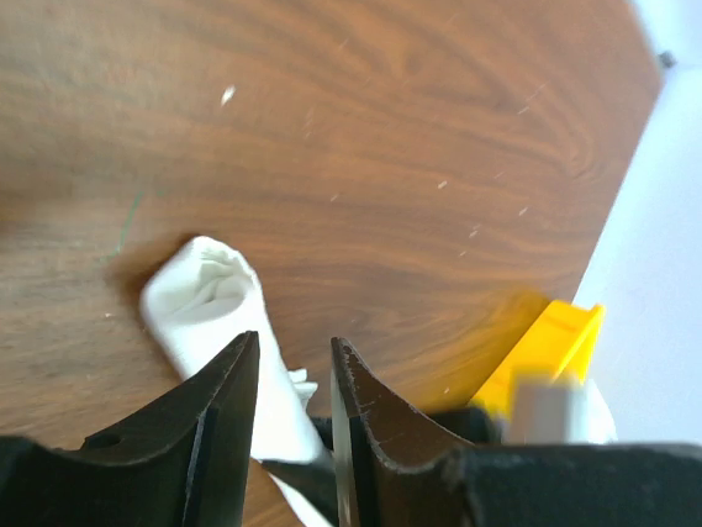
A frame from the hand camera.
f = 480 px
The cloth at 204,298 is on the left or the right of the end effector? left
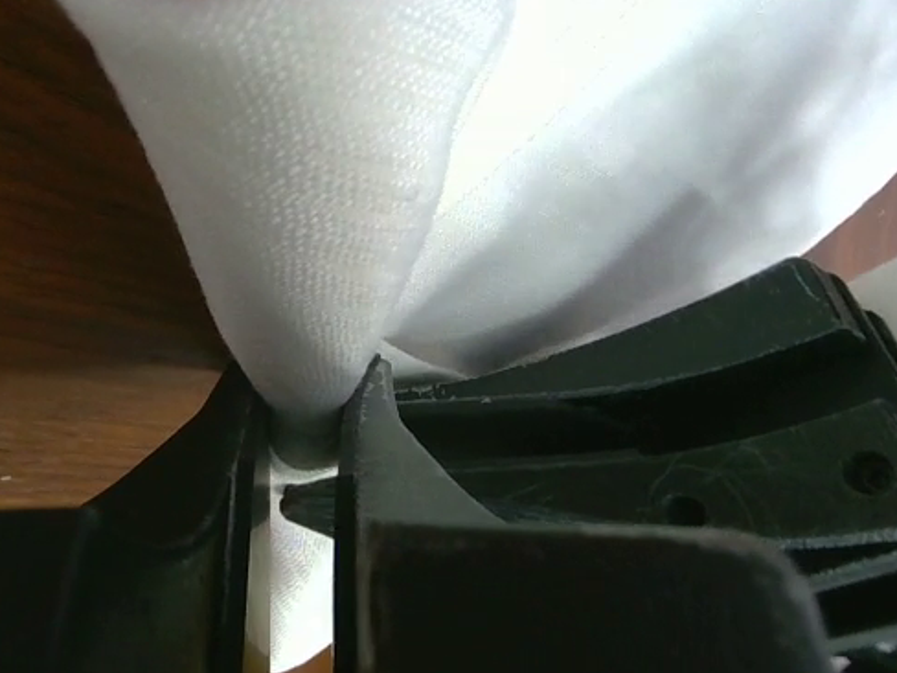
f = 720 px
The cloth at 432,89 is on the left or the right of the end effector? right
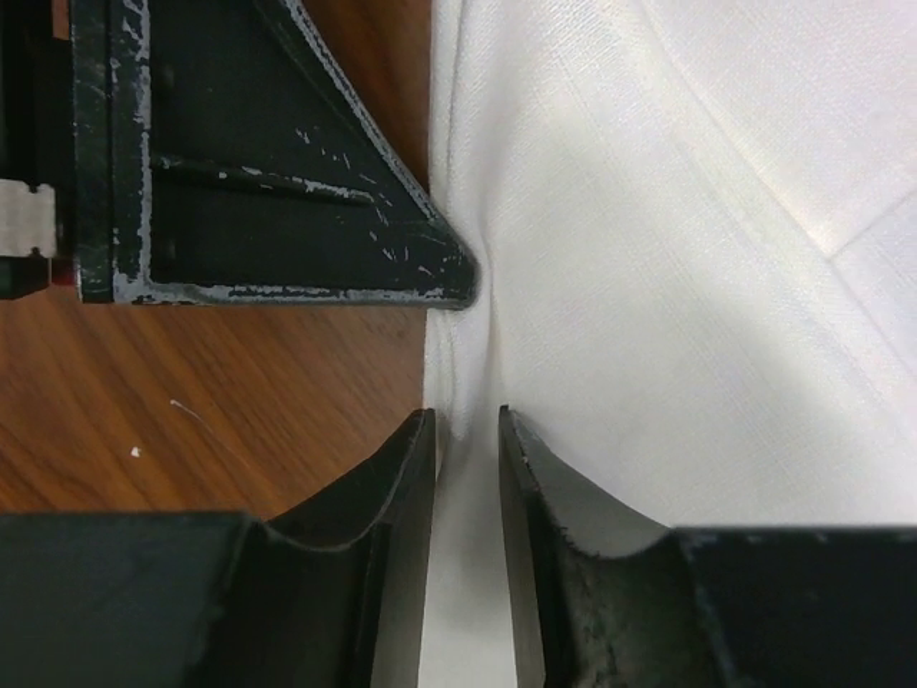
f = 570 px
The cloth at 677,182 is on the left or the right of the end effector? right
